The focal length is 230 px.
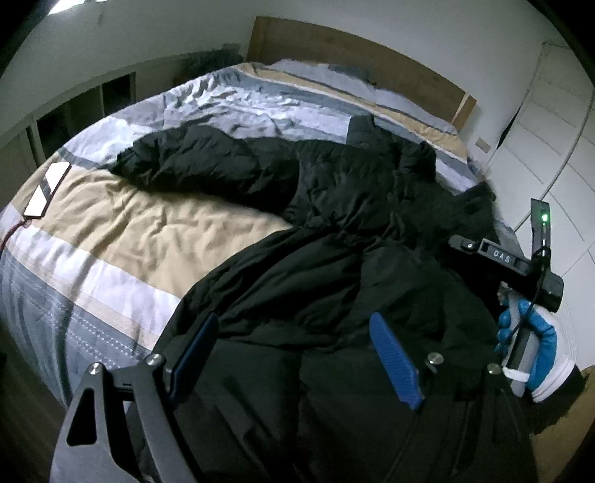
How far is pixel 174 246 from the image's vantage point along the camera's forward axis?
11.00 inches

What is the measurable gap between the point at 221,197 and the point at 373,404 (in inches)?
13.23

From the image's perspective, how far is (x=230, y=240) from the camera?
30.6 cm

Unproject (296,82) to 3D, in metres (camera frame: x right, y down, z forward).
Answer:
(0.008, -1.015, 1.113)

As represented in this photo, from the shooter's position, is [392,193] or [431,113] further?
[431,113]

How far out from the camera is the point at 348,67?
1.248 metres

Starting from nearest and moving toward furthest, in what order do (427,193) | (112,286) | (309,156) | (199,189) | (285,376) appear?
(285,376) → (112,286) → (199,189) → (309,156) → (427,193)

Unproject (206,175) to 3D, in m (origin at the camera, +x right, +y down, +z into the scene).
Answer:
(-0.134, -0.112, 0.312)

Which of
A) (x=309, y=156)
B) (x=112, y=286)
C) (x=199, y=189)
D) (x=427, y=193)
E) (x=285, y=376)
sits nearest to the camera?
(x=285, y=376)

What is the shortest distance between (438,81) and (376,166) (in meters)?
1.598

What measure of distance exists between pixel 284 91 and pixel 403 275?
1043 millimetres

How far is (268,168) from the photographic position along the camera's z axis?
339mm

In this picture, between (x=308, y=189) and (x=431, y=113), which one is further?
(x=431, y=113)

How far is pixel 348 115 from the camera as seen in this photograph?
872mm

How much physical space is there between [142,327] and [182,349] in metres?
0.181

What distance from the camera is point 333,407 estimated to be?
5.62 inches

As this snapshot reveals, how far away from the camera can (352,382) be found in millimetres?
157

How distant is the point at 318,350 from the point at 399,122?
4.754ft

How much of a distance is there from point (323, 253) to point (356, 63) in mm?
1759

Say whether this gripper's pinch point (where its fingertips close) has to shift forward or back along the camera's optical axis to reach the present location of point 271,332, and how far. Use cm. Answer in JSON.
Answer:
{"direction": "forward", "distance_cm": 5.8}

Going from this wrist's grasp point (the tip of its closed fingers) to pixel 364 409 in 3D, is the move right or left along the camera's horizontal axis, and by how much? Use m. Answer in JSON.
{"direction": "right", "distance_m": 0.054}

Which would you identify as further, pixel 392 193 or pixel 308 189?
pixel 392 193

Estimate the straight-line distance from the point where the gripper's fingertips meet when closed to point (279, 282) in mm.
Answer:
90

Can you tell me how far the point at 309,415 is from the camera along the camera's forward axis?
5.44 inches

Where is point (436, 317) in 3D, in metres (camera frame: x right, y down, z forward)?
(0.156, 0.075, 0.213)

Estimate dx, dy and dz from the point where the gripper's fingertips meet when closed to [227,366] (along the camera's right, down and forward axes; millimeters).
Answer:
(-53, 55, 24)

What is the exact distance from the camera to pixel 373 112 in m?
1.092
